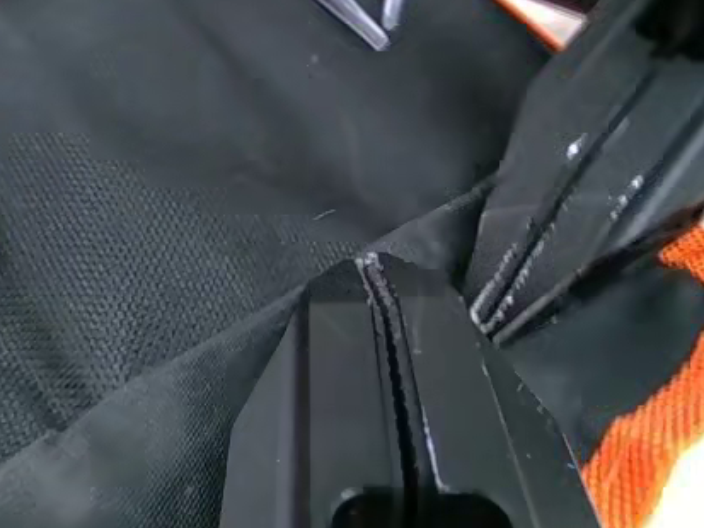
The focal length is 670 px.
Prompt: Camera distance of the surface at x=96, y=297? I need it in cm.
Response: 9.7 centimetres

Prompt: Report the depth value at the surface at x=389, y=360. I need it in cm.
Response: 7.5 centimetres

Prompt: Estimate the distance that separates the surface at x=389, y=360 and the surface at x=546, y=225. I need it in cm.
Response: 4.3 centimetres

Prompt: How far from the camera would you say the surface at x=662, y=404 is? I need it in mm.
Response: 99 millimetres

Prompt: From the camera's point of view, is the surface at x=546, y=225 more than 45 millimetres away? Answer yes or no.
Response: yes

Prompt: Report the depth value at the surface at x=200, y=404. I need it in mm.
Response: 88 millimetres

